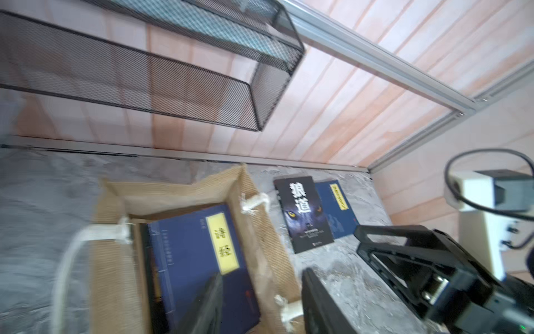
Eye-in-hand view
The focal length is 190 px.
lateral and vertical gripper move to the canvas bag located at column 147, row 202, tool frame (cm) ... 15.5 left, 6.2 down
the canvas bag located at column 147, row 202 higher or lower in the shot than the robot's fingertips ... higher
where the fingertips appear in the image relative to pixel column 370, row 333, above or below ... above
